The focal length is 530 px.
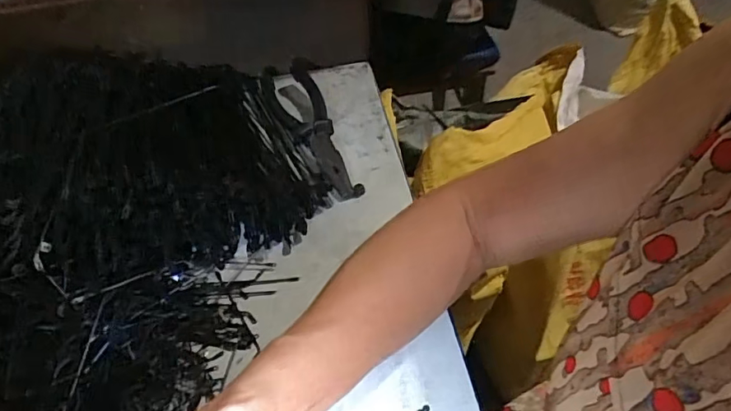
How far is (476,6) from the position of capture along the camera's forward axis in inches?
36.96

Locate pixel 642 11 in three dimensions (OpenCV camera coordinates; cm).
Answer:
(91.3, -63.9, 174.5)

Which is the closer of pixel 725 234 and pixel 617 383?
pixel 725 234

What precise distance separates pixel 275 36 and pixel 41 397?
1.402 ft

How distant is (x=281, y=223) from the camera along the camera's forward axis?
17.04 inches

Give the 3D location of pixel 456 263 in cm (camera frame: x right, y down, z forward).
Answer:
(5.7, 3.6, 33.2)

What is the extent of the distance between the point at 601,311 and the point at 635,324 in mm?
23

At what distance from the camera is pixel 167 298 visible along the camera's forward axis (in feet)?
1.260

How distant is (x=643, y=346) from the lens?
235 millimetres

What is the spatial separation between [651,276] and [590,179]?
0.207 ft

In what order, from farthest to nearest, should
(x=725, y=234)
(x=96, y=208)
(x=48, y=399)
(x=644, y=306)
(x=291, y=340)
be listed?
(x=96, y=208) > (x=48, y=399) > (x=291, y=340) > (x=644, y=306) > (x=725, y=234)

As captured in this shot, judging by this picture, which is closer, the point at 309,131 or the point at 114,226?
the point at 114,226

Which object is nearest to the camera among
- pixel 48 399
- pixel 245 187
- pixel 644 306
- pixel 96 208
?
pixel 644 306

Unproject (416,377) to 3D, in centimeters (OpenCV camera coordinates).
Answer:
(3.4, 11.5, 35.3)

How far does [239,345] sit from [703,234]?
291 millimetres

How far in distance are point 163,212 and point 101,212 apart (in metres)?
0.042

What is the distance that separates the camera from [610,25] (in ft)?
5.792

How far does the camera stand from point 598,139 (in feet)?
0.900

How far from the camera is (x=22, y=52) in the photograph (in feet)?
1.633

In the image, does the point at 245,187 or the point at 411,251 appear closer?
the point at 411,251

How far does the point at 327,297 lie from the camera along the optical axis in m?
0.305

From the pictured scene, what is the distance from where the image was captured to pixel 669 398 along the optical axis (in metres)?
0.220

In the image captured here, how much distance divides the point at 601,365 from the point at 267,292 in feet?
0.782
